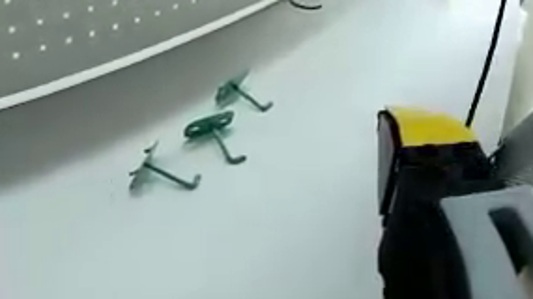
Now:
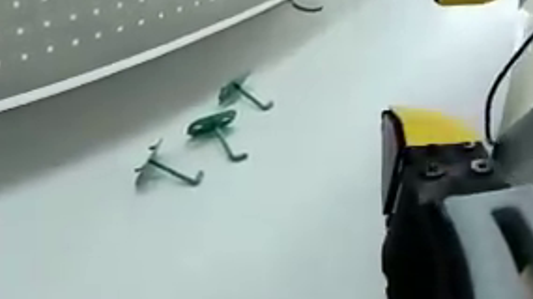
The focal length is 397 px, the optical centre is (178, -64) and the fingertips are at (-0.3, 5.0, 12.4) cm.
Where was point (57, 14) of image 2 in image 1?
[49, 11]
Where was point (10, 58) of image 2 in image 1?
[1, 57]
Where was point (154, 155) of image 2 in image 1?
[149, 158]
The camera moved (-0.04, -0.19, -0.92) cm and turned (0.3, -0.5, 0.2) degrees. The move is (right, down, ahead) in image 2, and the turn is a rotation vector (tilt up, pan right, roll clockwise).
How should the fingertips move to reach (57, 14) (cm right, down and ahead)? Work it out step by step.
In image 1: (49, 11)
Lens distortion: small
Corrected for the turn = (49, 11) rotated by (-0.3, 0.5, -0.2) degrees = (53, 13)
Parallax in x = 53 − 57 = -4 px, too small to triangulate
Depth ≈ 33.3 cm
Right of the camera ≈ -10.7 cm
Down from the camera ≈ 6.8 cm
Offset = (right, down, depth) − fingertips = (-10.7, 6.8, 33.3) − (-0.3, 5.0, 12.4) = (-10.4, 1.8, 20.9) cm
Between the fingers? no
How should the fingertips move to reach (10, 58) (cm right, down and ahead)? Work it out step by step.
In image 1: (1, 57)
Lens distortion: too large to triangulate
Depth ≈ 31.0 cm
Right of the camera ≈ -14.6 cm
Down from the camera ≈ 10.6 cm
Offset = (right, down, depth) − fingertips = (-14.6, 10.6, 31.0) − (-0.3, 5.0, 12.4) = (-14.3, 5.6, 18.6) cm
Between the fingers? no
